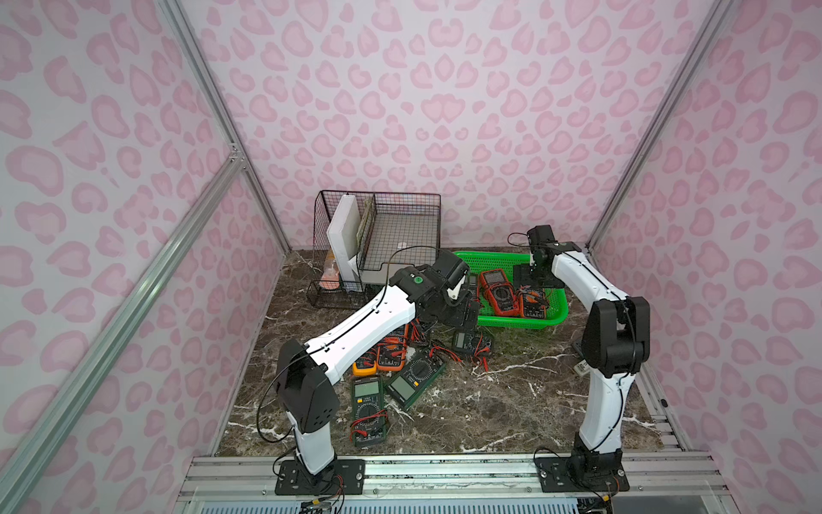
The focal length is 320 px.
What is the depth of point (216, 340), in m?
0.883
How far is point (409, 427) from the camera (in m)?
0.824
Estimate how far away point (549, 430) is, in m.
0.817
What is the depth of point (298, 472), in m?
0.754
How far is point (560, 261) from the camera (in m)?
0.700
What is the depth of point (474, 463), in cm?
77.8
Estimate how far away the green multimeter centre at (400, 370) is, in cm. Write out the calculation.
Opposite edges: (389, 384), (410, 355)
Actual size ≈ 9.9 cm
Size in the image = √((410 − 389)² + (384 − 355)²) = 36 px
Distance = focal length × actual size ÷ size in the image = 320 × 9.9 ÷ 36 = 88.0 cm
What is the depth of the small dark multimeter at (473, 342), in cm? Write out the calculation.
Opposite edges: (452, 339), (494, 346)
Actual size ≈ 12.3 cm
Size in the image = √((494 − 452)² + (346 − 339)²) = 43 px
Distance = focal length × actual size ÷ size in the image = 320 × 12.3 ÷ 43 = 91.5 cm
